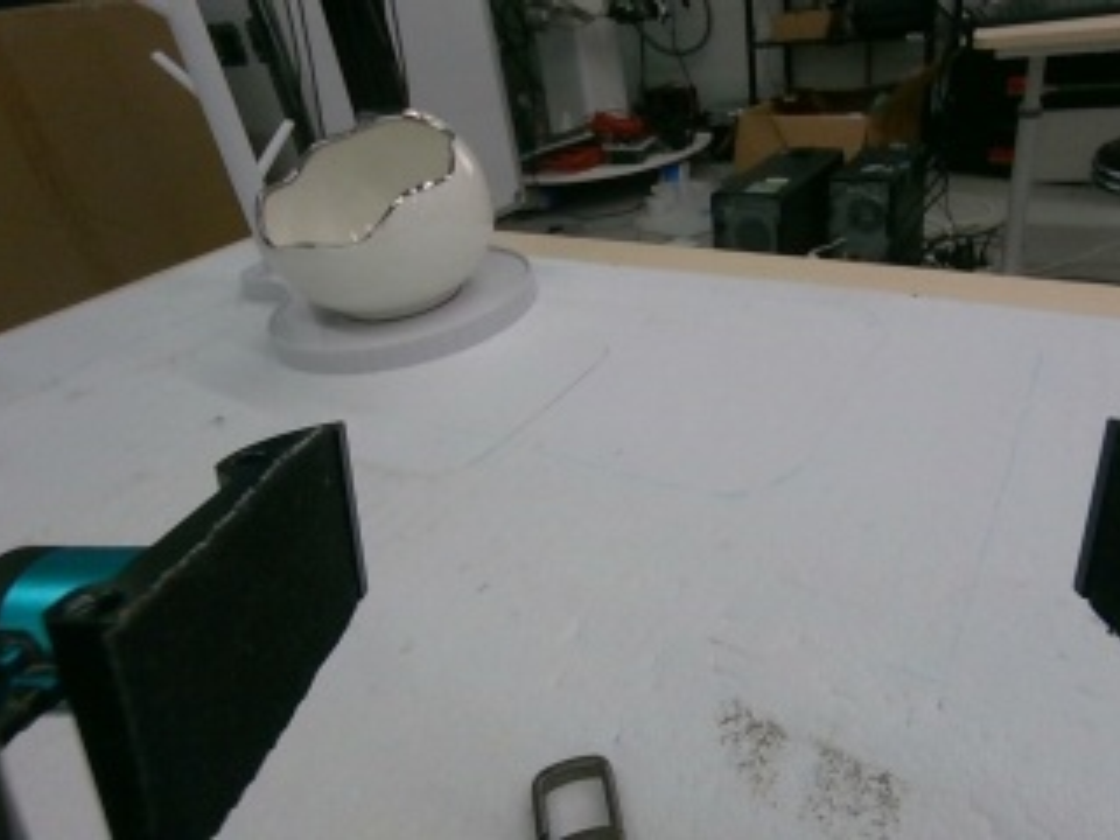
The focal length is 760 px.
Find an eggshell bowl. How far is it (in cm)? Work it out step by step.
Position in the image: (365, 267)
Edge pixels: (271, 266), (486, 180)
Size in the image = √((486 − 271)² + (266 − 180)²) = 232 px
True size ≈ 12.9 cm
Depth = focal length × true size ÷ size in the image = 760 × 12.9 ÷ 232 = 42.3 cm
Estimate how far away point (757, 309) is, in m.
0.433
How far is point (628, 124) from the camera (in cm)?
299.5
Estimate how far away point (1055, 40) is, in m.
1.389
